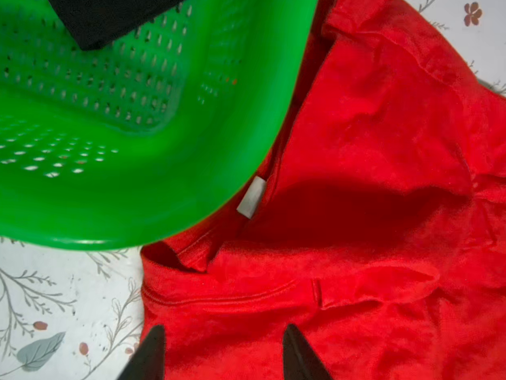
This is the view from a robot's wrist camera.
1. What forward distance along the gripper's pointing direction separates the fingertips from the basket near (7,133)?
55 mm
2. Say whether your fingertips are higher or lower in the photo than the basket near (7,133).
Lower
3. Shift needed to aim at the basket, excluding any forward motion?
Left: 92 mm; up: 53 mm
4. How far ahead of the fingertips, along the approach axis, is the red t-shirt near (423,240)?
77 mm
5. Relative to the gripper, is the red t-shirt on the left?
No
